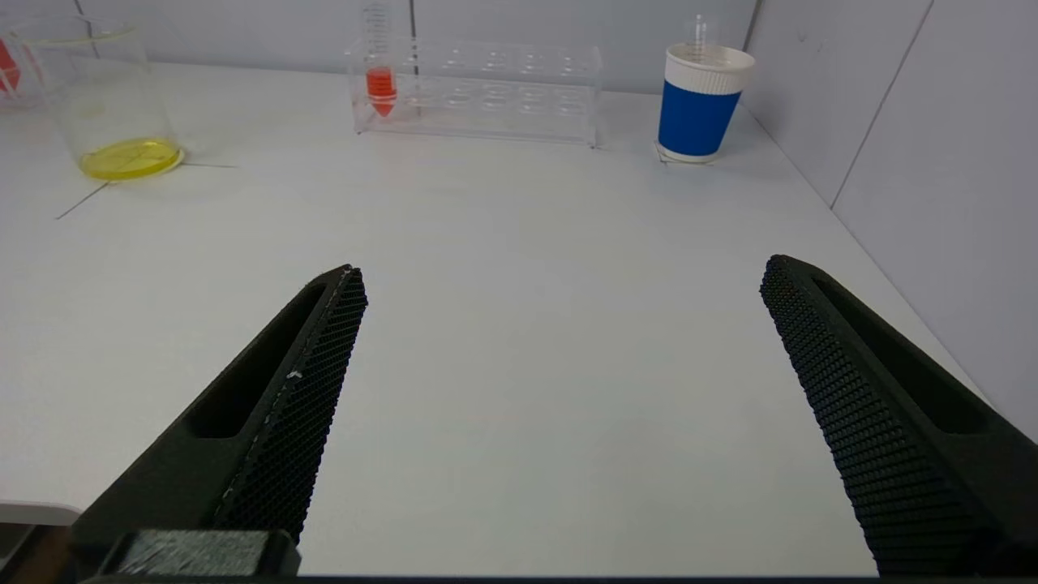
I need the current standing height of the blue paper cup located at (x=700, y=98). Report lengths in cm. 9.0 cm
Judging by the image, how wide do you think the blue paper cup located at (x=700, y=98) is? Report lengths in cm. 6.3 cm
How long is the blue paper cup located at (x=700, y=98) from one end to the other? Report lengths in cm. 10.8 cm
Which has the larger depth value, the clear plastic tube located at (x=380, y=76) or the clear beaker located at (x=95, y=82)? The clear plastic tube
